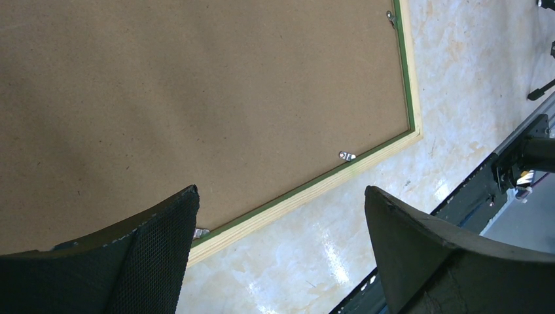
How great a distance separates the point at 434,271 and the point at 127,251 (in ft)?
0.29

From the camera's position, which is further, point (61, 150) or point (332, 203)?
point (332, 203)

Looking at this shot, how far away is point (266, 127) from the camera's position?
0.872 ft

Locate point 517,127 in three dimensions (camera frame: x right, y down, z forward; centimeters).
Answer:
(44.8, -5.5, 53.2)

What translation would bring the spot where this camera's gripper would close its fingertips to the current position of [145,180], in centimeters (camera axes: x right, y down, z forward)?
(-10.8, -0.1, 7.3)

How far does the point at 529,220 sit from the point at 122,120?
78.7cm

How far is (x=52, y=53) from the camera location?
7.29 inches

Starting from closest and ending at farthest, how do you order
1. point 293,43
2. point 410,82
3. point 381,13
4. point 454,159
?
point 293,43, point 381,13, point 410,82, point 454,159

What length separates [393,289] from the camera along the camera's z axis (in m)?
0.11

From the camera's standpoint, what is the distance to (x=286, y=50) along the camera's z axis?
262mm

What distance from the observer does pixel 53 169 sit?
19.4 cm

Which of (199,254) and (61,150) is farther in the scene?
(199,254)

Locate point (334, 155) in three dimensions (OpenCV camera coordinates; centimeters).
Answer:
(5.7, -0.2, 30.9)

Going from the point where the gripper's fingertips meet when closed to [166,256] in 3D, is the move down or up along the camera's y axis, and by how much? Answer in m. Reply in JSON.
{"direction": "down", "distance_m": 0.018}

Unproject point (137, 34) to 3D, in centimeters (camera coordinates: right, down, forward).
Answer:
(-10.6, -8.9, 20.5)

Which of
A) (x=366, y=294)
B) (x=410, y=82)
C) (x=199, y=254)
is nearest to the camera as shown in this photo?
(x=199, y=254)

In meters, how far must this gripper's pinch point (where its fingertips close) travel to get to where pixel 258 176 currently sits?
0.12

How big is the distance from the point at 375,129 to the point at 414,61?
4.47 inches

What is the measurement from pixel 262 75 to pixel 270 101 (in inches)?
0.97

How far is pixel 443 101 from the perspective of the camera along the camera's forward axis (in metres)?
0.41

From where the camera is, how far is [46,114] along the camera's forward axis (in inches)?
7.42

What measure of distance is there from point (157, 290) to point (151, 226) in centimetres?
2.4

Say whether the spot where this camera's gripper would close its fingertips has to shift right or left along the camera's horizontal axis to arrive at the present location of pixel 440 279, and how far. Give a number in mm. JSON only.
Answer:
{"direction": "right", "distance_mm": 44}

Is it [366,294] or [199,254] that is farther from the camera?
[366,294]

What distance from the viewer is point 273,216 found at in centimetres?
27.3

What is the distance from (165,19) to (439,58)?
1.162 feet

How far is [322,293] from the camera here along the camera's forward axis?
13.66 inches
